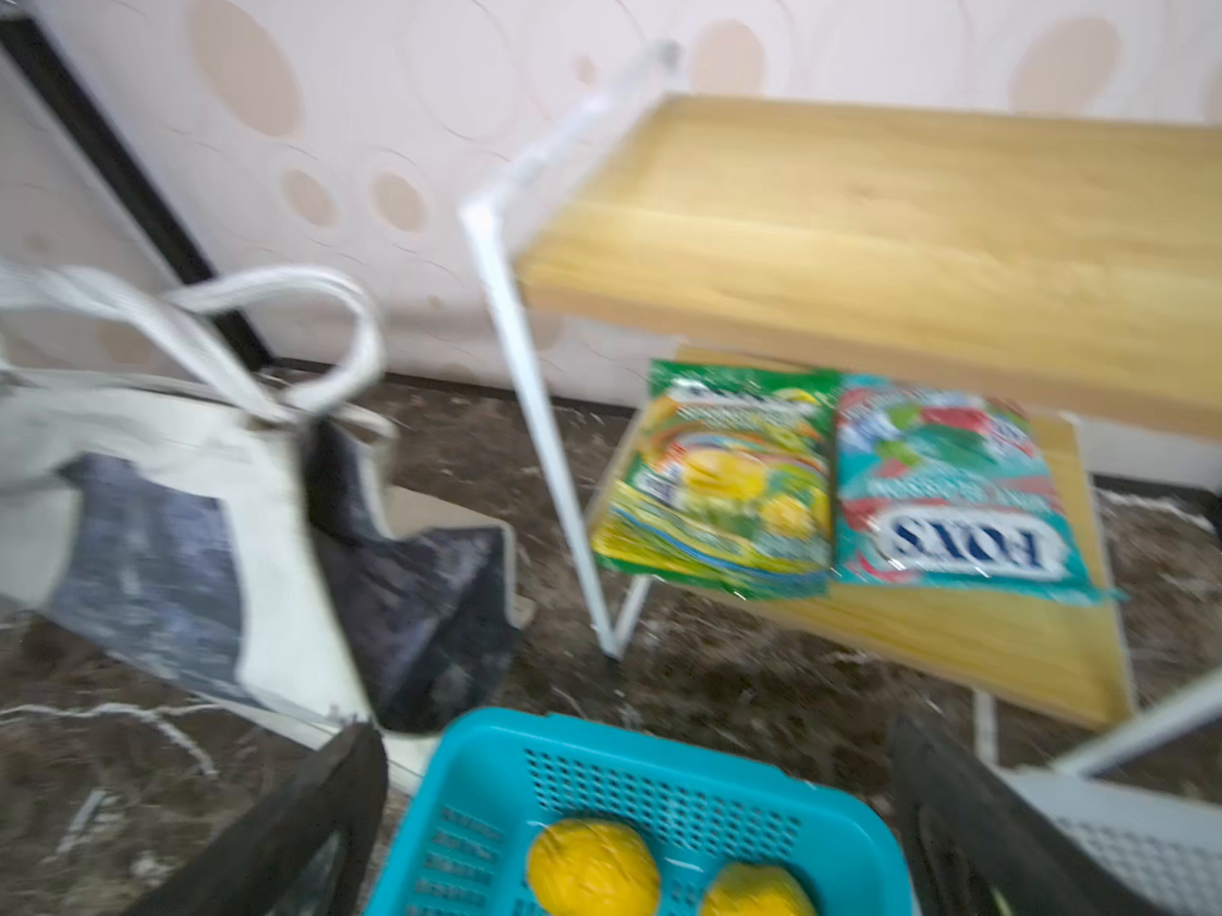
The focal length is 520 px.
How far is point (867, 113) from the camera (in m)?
0.277
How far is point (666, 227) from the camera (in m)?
0.209
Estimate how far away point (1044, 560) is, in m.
0.272
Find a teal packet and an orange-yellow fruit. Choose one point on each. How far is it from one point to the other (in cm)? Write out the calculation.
Teal packet: at (948, 495), depth ≈ 29.1 cm
Orange-yellow fruit: at (589, 866), depth ≈ 30.3 cm
Difference in the image plane ≈ 29.0 cm
Depth difference = 30.3 − 29.1 = 1.2 cm
Total distance = √(difference in the image plane² + depth difference²) = √(29.0² + 1.2²) = 29.0 cm
